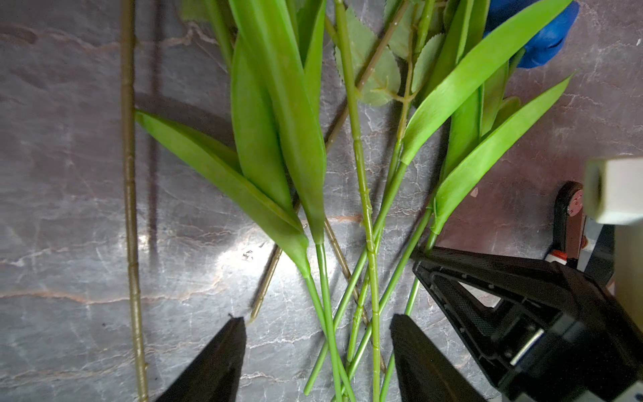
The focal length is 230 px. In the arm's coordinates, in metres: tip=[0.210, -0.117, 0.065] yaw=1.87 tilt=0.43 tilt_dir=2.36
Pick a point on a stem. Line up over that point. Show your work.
Stem: pixel (222, 32)
Where the gripper would land: (286, 259)
Offset right in the image ~ -0.026 m
Offset up in the image ~ 0.109 m
Image right, in the arm's axes = (cos(yaw), sin(yaw)) = (cos(1.87), sin(1.87)) = (-0.295, 0.956)
Image up, in the arm's axes = (-sin(yaw), cos(yaw)) = (-0.956, -0.295)
Move = offset right * image right + offset up * image up = -0.026 * (-0.295, 0.956) + 0.109 * (-0.956, -0.295) = (-0.097, -0.057) m
Goal = tip + move = (0.210, -0.117) + (-0.097, -0.057) = (0.113, -0.174) m
Distance to move = sqrt((-0.097)**2 + (-0.057)**2) = 0.113 m
Lined up before the move (within 0.02 m)? 0.113 >= 0.02, so no
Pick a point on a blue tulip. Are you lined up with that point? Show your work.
Blue tulip: pixel (546, 44)
Where the gripper would land: (286, 259)
Offset right in the image ~ 0.168 m
Offset up in the image ~ 0.124 m
Image right, in the arm's axes = (cos(yaw), sin(yaw)) = (cos(1.87), sin(1.87)) = (-0.295, 0.956)
Image up, in the arm's axes = (-sin(yaw), cos(yaw)) = (-0.956, -0.295)
Move = offset right * image right + offset up * image up = 0.168 * (-0.295, 0.956) + 0.124 * (-0.956, -0.295) = (-0.168, 0.124) m
Goal = tip + move = (0.210, -0.117) + (-0.168, 0.124) = (0.042, 0.007) m
Distance to move = sqrt((-0.168)**2 + 0.124**2) = 0.209 m
Lined up (within 0.02 m)? 0.209 >= 0.02, so no
